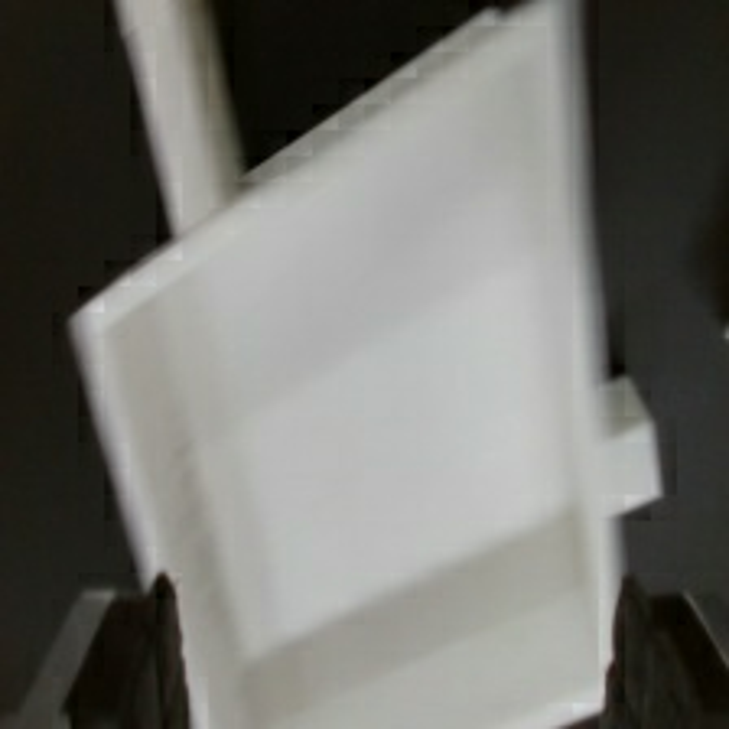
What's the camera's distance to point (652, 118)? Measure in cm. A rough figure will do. Point (652, 118) sits about 22 cm away.
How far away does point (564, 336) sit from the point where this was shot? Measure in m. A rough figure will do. Roughly 0.23 m.
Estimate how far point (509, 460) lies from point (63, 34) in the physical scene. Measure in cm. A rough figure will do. It's about 24 cm.
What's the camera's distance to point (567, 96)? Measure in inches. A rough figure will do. The depth is 9 in.
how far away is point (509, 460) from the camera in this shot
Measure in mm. I'd estimate 248 mm.
